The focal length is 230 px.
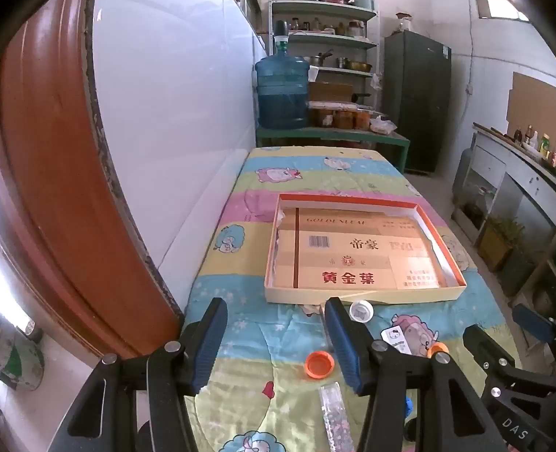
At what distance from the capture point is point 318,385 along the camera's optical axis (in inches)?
7.36

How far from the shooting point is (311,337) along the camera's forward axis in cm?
23.5

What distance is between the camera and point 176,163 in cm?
26.9

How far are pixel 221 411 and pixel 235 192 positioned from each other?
0.451 meters

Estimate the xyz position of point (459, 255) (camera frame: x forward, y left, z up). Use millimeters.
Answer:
(330, -356, -49)

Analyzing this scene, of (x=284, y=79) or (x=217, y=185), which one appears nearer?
(x=217, y=185)

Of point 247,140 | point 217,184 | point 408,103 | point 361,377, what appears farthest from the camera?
point 408,103

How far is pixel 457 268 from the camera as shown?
265 mm

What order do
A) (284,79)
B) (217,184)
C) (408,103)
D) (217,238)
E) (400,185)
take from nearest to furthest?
(217,238) → (217,184) → (400,185) → (284,79) → (408,103)

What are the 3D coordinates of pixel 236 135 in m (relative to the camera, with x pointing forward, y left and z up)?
(0.608, 0.120, 0.263)

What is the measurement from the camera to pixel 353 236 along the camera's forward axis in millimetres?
368

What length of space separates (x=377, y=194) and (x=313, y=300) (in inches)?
14.12

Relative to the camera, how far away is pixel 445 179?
187.7cm

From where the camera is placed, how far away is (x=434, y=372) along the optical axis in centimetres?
5.1

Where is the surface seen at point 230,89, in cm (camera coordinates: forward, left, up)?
(51.8, 12.7, 37.1)

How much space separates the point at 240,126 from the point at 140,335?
2.120 ft

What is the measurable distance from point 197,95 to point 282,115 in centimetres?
79.6

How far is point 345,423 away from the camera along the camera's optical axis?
139 millimetres

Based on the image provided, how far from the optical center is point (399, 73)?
57.72 inches

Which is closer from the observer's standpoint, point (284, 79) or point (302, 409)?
point (302, 409)

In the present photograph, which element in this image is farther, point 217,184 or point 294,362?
point 217,184

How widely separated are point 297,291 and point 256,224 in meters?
0.190

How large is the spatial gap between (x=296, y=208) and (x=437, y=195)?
1.862 metres
